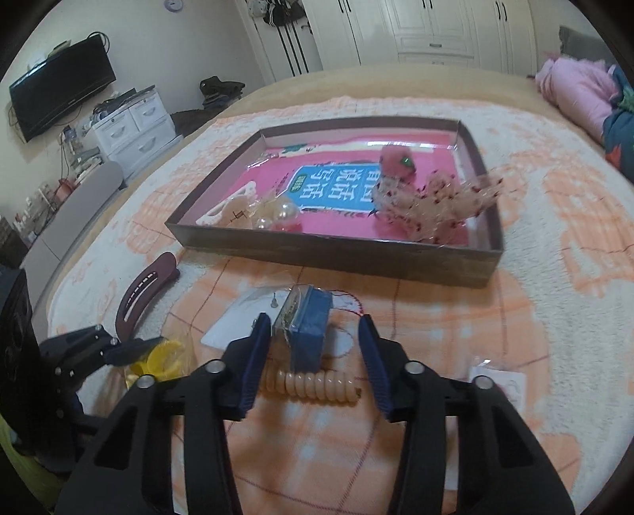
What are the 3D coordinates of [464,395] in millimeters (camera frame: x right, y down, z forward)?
(53, 47, 64)

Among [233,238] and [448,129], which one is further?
[448,129]

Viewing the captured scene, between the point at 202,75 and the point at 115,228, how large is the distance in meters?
2.337

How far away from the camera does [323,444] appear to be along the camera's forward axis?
10.0 cm

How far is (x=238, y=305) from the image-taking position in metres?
0.151

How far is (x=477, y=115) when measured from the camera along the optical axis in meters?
0.317

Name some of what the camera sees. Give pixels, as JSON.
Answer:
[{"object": "wall-mounted television", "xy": [63, 87]}]

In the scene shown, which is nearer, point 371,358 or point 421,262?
point 371,358

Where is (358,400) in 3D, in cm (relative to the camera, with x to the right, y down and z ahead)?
(2.4, 7.6, 11.5)

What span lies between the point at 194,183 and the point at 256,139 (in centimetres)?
12.6

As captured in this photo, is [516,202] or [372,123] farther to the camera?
[372,123]

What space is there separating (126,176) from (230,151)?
45.41 inches

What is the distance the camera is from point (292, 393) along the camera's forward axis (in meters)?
0.119

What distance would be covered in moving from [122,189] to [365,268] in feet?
4.747

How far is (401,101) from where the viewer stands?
15.79 inches

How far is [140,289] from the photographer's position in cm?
19.3

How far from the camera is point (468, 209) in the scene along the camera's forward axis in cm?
13.8

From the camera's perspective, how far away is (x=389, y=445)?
0.301 ft
